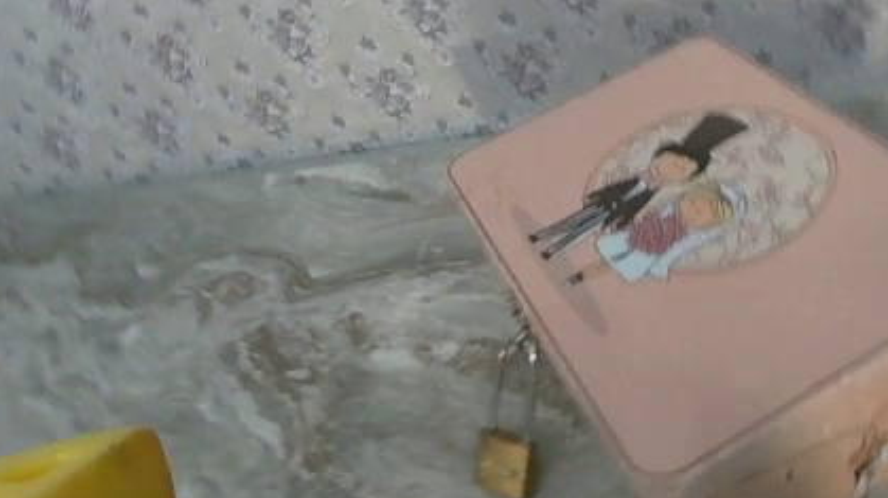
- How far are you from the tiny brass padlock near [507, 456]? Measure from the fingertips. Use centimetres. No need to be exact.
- 31 centimetres
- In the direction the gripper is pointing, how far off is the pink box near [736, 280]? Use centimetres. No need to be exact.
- 21 centimetres
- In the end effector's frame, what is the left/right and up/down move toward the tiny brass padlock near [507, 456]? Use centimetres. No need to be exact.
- Left by 3 centimetres and down by 22 centimetres
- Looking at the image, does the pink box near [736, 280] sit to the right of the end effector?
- Yep
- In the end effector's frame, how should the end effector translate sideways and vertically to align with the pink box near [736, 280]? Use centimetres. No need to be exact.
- Right by 7 centimetres and down by 12 centimetres
